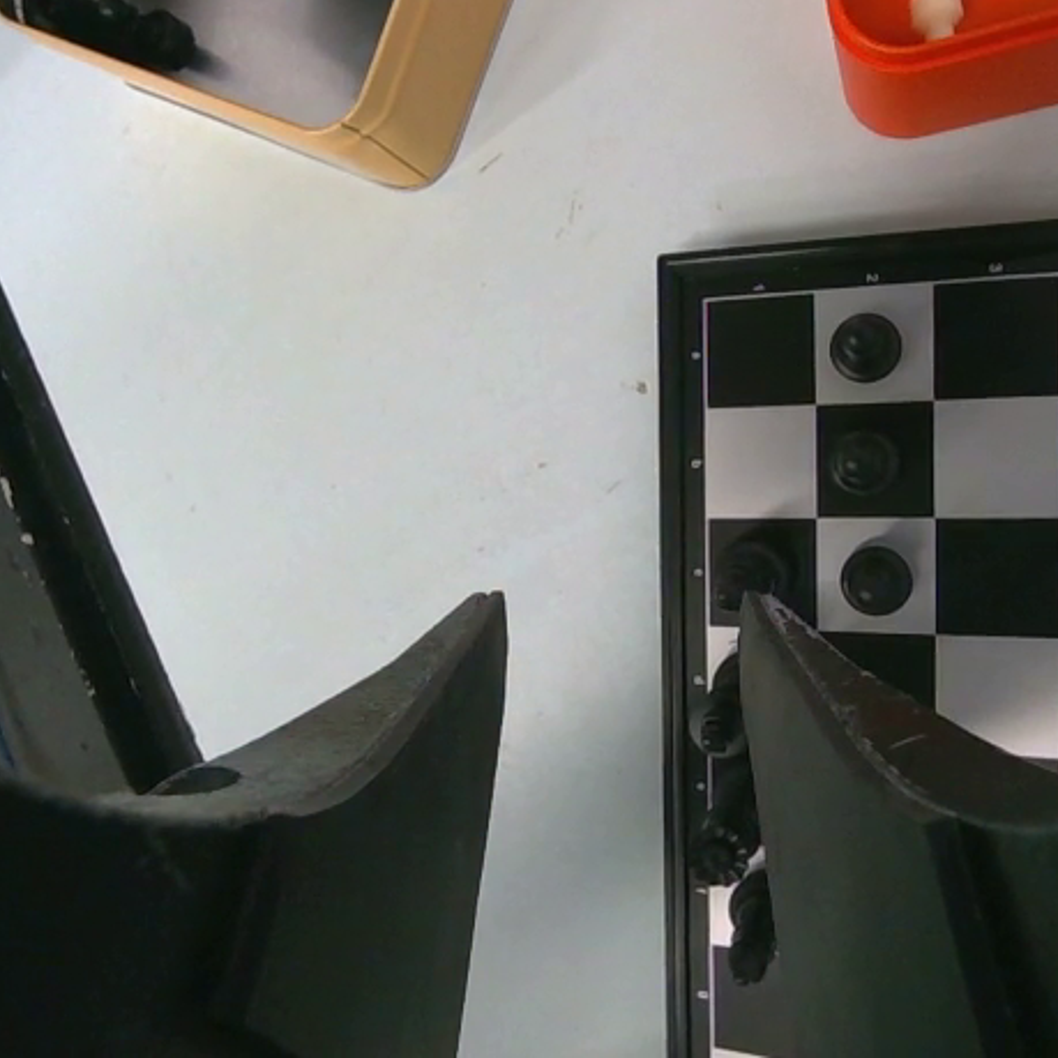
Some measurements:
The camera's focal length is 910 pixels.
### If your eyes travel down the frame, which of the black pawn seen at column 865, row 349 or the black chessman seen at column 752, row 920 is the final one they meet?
the black chessman

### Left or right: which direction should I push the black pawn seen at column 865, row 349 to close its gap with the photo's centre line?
left

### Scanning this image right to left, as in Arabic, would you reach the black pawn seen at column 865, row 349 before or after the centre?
before

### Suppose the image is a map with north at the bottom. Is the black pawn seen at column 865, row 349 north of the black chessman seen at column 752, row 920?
no

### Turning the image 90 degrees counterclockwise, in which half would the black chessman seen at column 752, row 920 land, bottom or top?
top

